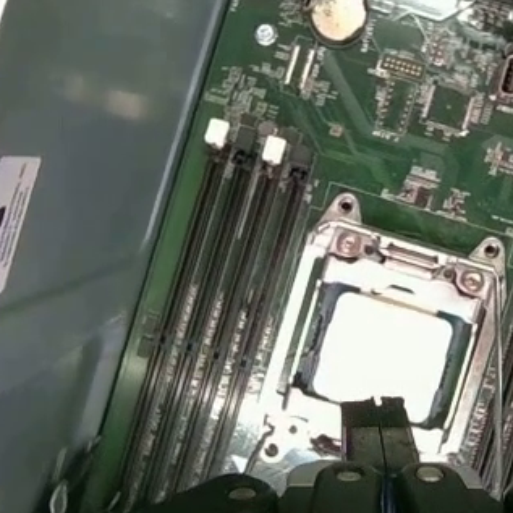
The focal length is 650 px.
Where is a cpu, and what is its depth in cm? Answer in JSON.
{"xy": [382, 353], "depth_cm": 22.7}
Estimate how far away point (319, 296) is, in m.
0.231
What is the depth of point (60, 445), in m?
0.215
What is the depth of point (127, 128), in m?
0.180
